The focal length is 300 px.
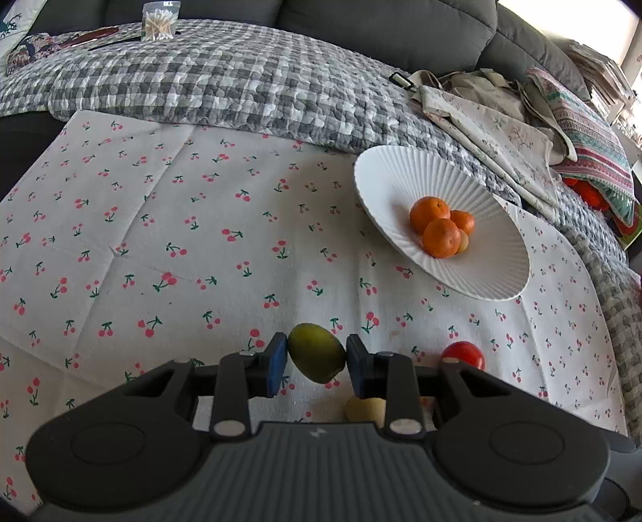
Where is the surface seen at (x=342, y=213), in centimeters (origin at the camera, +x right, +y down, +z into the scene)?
(2.4, -5.4, 27.9)

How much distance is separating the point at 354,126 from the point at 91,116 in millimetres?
341

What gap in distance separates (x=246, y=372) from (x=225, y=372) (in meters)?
0.012

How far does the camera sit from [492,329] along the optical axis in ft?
0.802

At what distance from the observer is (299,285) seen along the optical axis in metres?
0.218

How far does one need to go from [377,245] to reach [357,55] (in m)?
0.623

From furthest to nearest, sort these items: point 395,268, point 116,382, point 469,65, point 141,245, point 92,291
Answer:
point 469,65
point 395,268
point 141,245
point 92,291
point 116,382

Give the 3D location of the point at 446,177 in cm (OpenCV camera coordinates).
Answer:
(16.1, -11.4, 33.5)

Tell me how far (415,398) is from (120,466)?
73mm

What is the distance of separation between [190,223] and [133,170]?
100 millimetres

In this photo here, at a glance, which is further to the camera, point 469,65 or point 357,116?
point 469,65

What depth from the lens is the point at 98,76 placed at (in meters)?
0.256

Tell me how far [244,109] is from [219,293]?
0.757 ft

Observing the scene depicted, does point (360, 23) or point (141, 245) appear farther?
point (360, 23)

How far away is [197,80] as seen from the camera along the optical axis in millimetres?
291

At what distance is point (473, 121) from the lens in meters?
0.469

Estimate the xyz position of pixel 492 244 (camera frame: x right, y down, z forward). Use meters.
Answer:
(0.197, -0.028, 0.293)

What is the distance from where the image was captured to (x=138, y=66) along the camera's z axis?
0.271 meters

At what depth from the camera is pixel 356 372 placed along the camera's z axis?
0.359ft

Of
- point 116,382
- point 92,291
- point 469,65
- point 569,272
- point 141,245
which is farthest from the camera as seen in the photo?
point 469,65

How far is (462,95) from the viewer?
0.528 metres

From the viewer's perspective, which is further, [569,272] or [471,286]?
[569,272]

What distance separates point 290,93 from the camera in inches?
12.51
